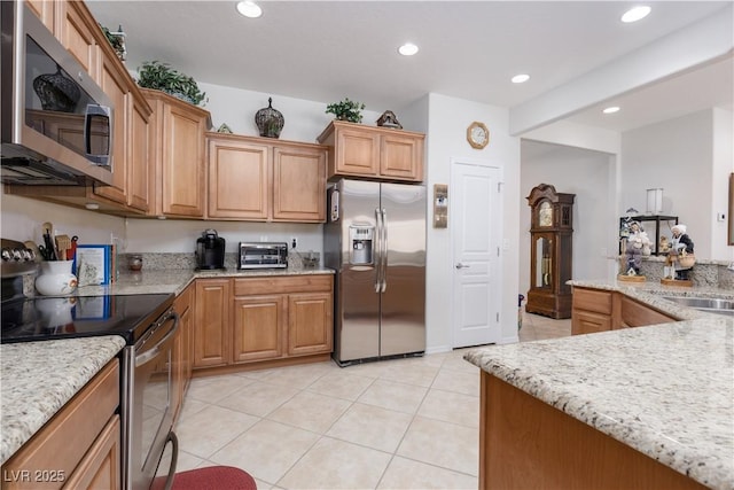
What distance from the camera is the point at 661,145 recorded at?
4.45m

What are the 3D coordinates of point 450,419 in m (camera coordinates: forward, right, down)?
(2.28, 0.55, 1.15)

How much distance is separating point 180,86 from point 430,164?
2344mm

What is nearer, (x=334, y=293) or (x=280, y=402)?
(x=280, y=402)

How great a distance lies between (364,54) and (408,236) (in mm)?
1651

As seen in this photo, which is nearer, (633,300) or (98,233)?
(633,300)

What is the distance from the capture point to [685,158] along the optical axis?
423 cm

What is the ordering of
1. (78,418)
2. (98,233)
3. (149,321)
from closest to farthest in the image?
(78,418), (149,321), (98,233)

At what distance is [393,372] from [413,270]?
98 centimetres

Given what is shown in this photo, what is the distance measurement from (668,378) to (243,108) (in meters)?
3.79

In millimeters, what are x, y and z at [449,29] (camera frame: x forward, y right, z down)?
(2473, 588, -1546)

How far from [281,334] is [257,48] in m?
2.41

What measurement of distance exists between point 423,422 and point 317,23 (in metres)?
2.81

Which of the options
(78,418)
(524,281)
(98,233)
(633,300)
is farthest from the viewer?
(524,281)

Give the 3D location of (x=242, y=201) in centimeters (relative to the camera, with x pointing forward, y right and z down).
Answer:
(324, -117, -41)

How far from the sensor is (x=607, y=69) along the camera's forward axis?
290 cm

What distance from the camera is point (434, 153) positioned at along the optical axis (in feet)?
11.8

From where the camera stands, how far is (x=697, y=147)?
412cm

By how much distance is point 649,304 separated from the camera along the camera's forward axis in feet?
6.23

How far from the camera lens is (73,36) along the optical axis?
1.45 m

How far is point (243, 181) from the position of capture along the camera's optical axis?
324 cm

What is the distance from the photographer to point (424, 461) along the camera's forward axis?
6.04ft
